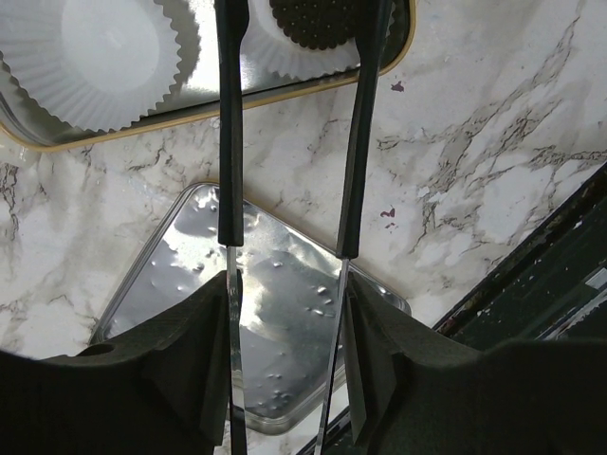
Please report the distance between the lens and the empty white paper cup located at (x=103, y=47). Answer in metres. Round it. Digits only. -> 0.19
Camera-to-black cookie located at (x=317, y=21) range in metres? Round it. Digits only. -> 0.18
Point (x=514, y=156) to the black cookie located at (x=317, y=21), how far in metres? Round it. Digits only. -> 0.14
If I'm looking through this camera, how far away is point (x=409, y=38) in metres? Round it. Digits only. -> 0.15
